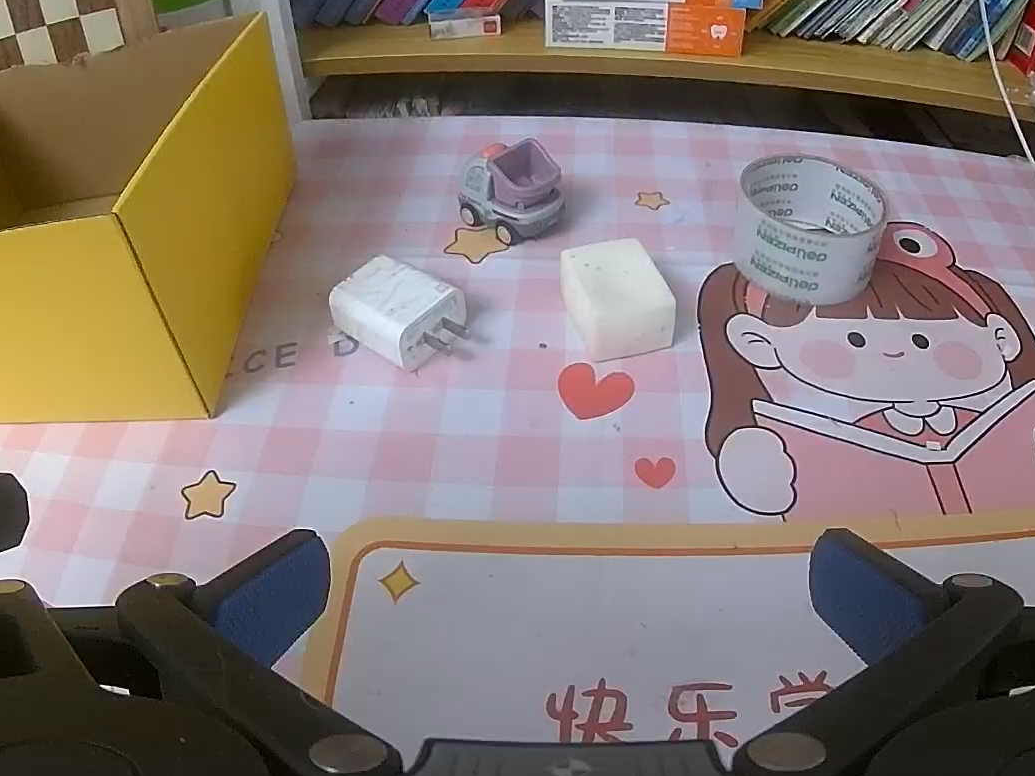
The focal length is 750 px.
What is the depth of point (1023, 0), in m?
0.499
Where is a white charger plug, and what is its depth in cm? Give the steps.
Pixel: (397, 309)
Opposite edges: (339, 283), (458, 342)
Apparent size = sqrt((458 - 339)^2 + (342 - 283)^2) = 133 px
Physical size: about 6.5 cm
Depth = focal length * physical size / apparent size = 750 * 6.5 / 133 = 36.7 cm
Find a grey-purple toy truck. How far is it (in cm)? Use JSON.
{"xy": [514, 192], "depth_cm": 39.2}
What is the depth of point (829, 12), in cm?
53.1
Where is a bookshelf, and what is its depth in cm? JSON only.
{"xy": [858, 70], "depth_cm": 51.5}
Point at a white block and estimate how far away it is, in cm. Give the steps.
Pixel: (619, 297)
Opposite edges: (565, 309), (669, 288)
Apparent size = sqrt((669 - 565)^2 + (309 - 288)^2) = 106 px
Physical size: about 5.0 cm
Depth = focal length * physical size / apparent size = 750 * 5.0 / 106 = 35.4 cm
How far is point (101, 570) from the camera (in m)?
0.263
